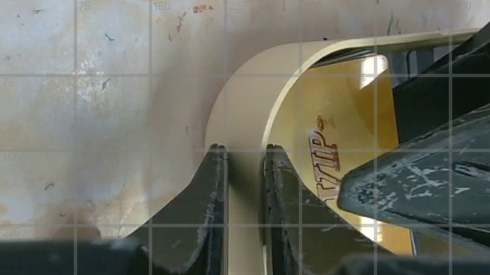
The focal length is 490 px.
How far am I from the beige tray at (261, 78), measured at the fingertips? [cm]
around 2.5 centimetres

